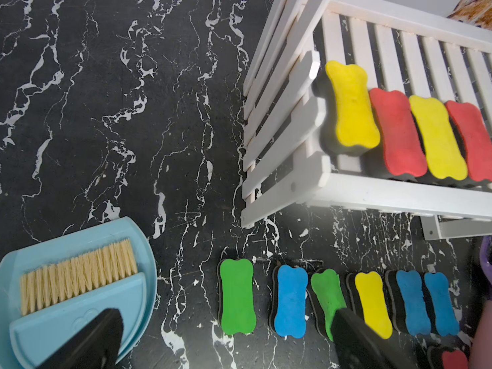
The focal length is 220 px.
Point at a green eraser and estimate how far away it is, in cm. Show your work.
Pixel: (236, 316)
Edges: (220, 297), (252, 295)
Size in the image = √((252 − 220)² + (297 − 295)²) = 32 px
Physical size ≈ 3.5 cm
Distance from the camera = focal length × physical size ÷ size in the image = 220 × 3.5 ÷ 32 = 24.1 cm
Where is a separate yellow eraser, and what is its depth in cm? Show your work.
Pixel: (446, 163)
Edges: (427, 98), (450, 177)
Size in the image = √((450 − 427)² + (177 − 98)²) = 82 px
Physical size ≈ 6.7 cm
Distance from the camera = focal length × physical size ÷ size in the image = 220 × 6.7 ÷ 82 = 18.0 cm
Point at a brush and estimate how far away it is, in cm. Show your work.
Pixel: (57, 282)
Edges: (69, 259), (82, 293)
Size in the image = √((82 − 69)² + (293 − 259)²) = 36 px
Physical size ≈ 3.6 cm
Distance from the camera = focal length × physical size ÷ size in the image = 220 × 3.6 ÷ 36 = 22.0 cm
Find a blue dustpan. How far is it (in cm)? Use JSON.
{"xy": [24, 260], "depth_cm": 22.5}
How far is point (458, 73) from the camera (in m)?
0.24
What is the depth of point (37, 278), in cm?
22.0
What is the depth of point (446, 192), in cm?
17.6
